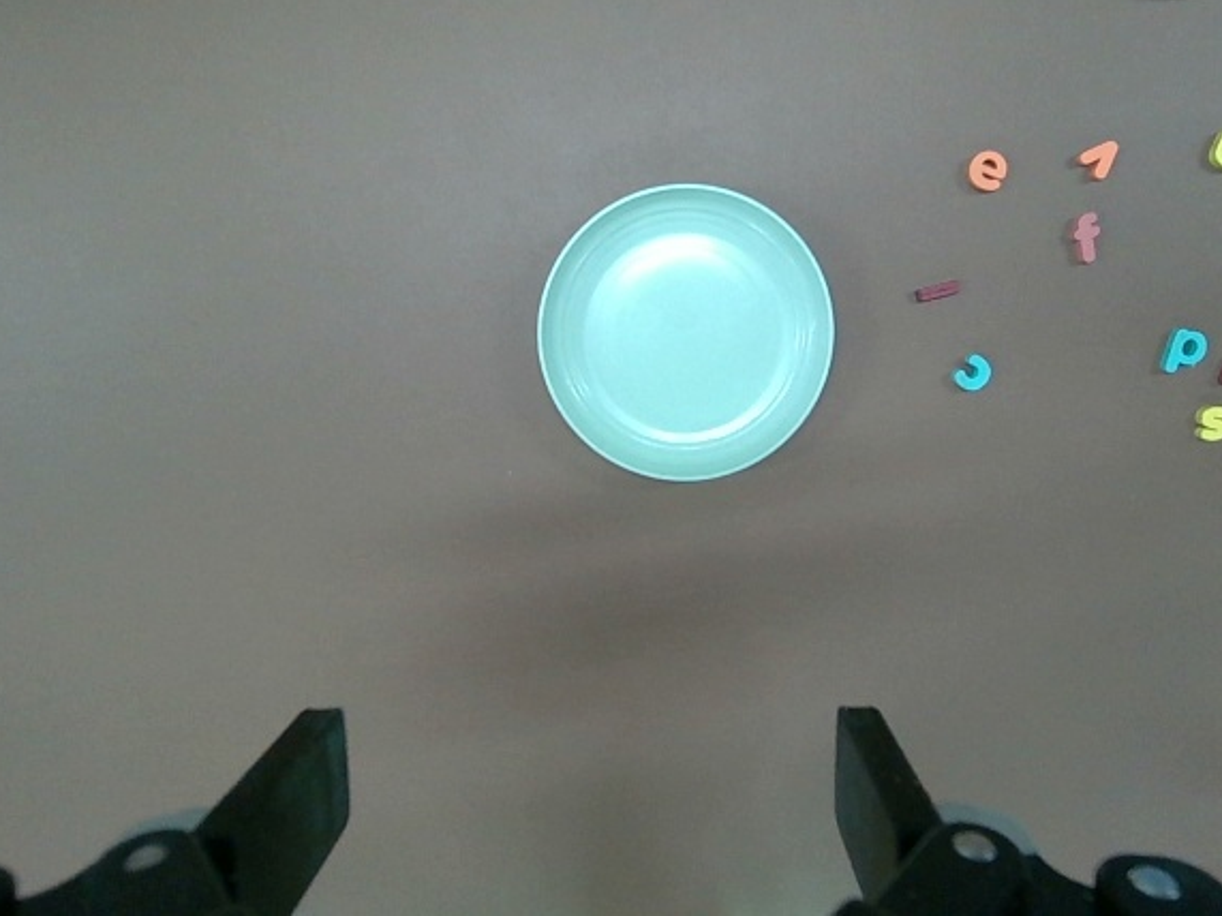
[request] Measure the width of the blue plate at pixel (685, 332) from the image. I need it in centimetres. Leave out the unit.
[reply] 20
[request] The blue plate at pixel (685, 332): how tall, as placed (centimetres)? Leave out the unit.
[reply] 2
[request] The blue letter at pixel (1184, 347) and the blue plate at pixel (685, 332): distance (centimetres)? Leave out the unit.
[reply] 35
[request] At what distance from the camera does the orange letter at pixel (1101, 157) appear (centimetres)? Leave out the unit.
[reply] 56
